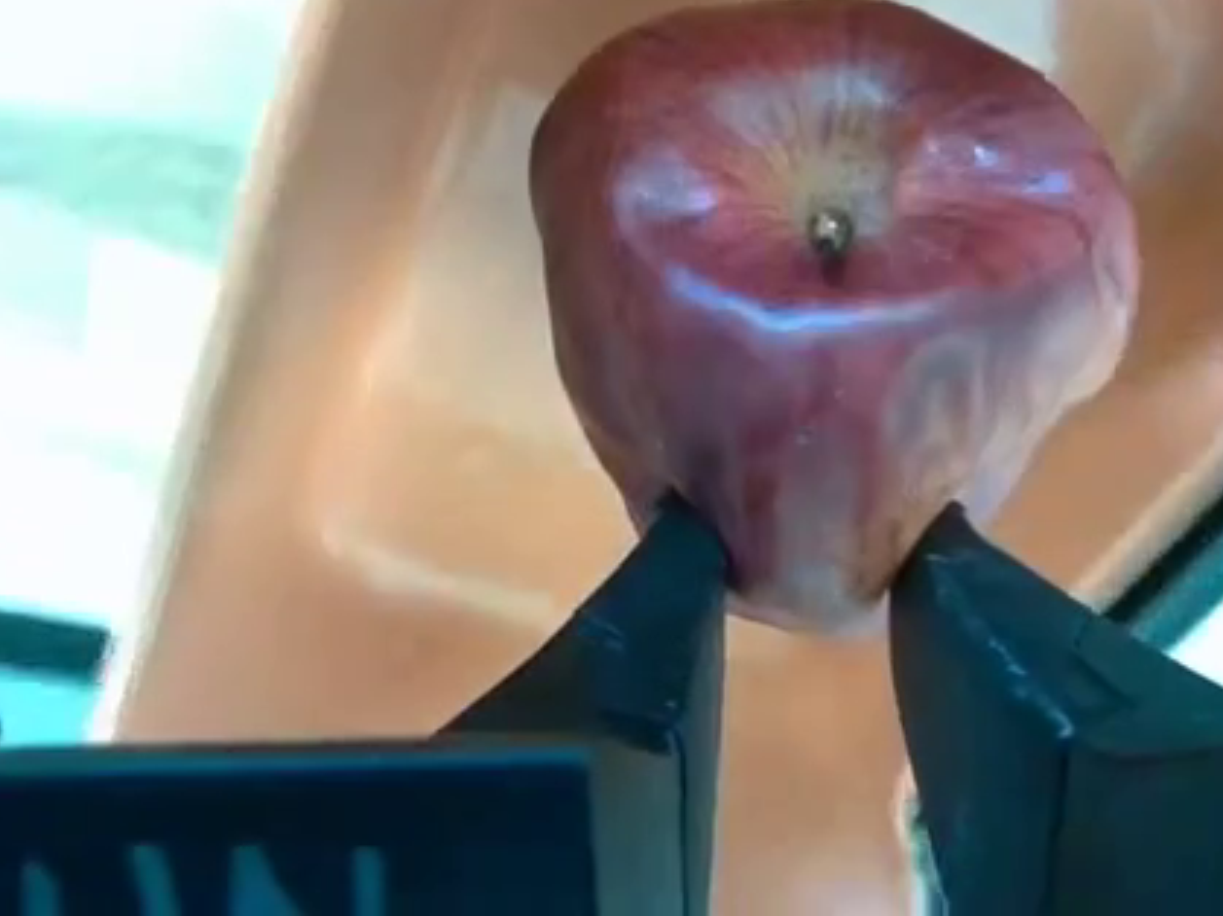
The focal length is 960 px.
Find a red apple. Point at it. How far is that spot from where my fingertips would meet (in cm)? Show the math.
Where the fingertips would meet: pixel (826, 558), depth ≈ 10.9 cm
Red apple: pixel (836, 211), depth ≈ 9.5 cm
Forward = object depth - fingertip depth = 9.5 - 10.9 = -1.4 cm
Right of the fingertips ≈ 0.0 cm
Down from the fingertips ≈ -3.7 cm
Total distance = sqrt(forward^2 + right^2 + down^2) = sqrt((-1.4)^2 + 0.0^2 + (-3.7)^2) = 4.0 cm
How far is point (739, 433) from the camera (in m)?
0.09
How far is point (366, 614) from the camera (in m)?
0.21
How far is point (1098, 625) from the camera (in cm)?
7.5
